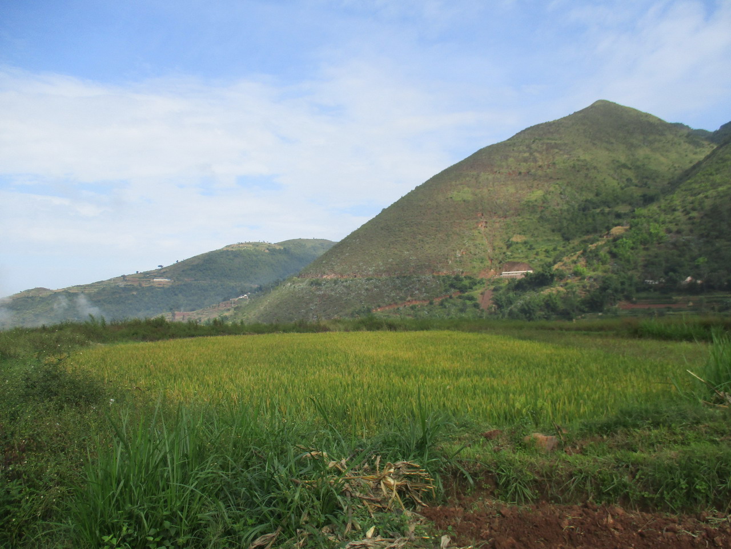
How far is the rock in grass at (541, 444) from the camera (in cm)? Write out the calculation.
Endpoints: (523, 439), (557, 445)
Physical size: about 30.7 cm
Size in pixels = sqrt((557 - 523)^2 + (445 - 439)^2) = 35 px
Focal length: about 440 px
Distance from the camera = focal length * physical size / size in pixels = 440 * 30.7 / 35 = 385.9 cm
